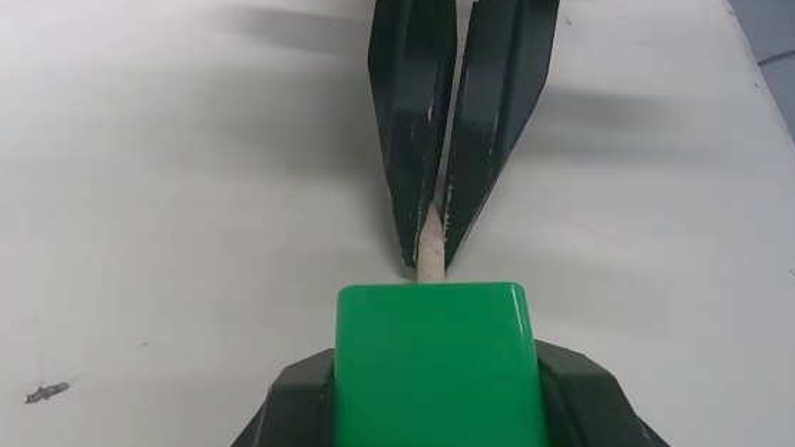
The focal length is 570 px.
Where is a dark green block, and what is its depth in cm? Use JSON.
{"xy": [439, 377], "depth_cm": 7.6}
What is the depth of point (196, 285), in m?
0.119
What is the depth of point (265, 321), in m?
0.115
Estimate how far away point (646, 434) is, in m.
0.065
